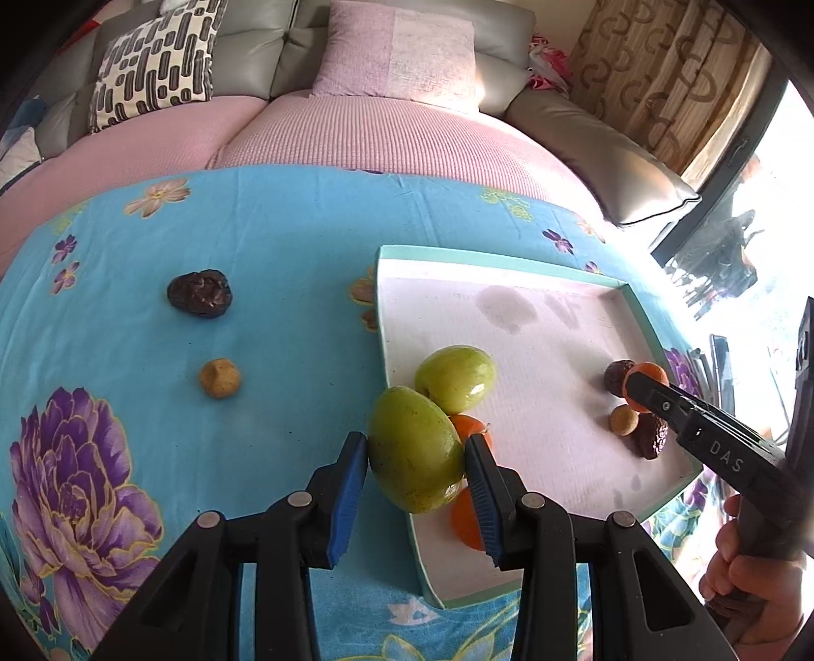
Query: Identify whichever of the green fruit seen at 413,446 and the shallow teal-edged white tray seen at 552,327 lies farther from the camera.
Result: shallow teal-edged white tray
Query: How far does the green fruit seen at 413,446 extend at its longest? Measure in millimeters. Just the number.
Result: 50
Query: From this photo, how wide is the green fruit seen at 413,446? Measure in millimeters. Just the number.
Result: 35
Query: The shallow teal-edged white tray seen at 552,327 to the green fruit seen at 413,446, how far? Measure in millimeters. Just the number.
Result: 203
